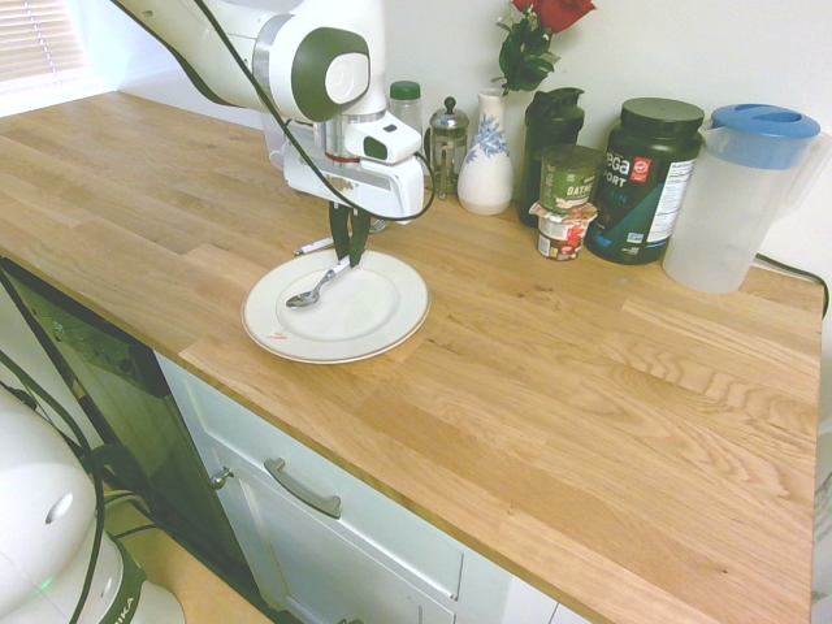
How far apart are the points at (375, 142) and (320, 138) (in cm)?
7.1
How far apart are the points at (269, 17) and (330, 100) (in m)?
0.09
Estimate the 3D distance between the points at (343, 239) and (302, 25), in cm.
29.0
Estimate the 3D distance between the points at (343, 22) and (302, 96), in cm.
8.8
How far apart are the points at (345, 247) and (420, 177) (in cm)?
15.8
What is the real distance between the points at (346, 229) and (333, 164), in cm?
9.3
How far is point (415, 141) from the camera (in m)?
0.59
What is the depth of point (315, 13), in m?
0.47
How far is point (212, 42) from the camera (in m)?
0.48
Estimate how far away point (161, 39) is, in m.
0.47
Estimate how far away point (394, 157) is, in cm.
57.0
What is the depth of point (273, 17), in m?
0.47
